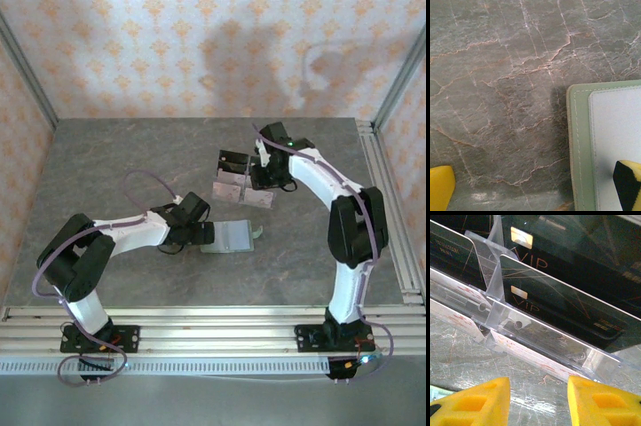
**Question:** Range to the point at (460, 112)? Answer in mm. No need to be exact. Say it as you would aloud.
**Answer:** Ninety-three millimetres

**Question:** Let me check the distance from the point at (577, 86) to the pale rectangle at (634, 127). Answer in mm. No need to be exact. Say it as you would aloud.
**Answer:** Forty-three millimetres

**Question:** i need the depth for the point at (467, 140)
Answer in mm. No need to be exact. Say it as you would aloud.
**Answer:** Ninety-five millimetres

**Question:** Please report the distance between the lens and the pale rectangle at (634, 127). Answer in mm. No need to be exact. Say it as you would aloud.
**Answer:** One hundred four millimetres

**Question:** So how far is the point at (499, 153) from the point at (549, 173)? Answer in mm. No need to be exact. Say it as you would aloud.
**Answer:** Thirty-three millimetres

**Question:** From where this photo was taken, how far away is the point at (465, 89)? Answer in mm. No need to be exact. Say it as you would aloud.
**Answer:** Ninety-three millimetres

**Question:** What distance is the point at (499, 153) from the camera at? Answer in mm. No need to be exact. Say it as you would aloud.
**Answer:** Ninety-eight millimetres

